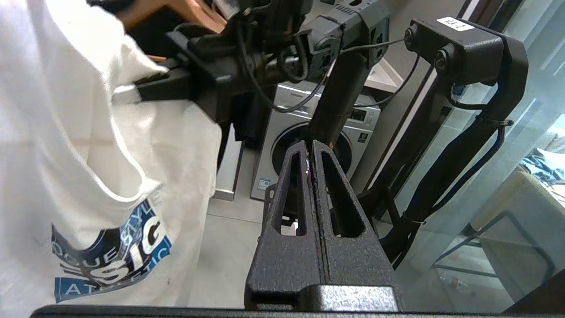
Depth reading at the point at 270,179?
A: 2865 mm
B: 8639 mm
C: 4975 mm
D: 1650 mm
D
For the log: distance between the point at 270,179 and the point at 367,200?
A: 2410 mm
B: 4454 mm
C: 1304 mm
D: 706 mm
C
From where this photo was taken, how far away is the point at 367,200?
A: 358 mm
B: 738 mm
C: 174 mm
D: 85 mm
A
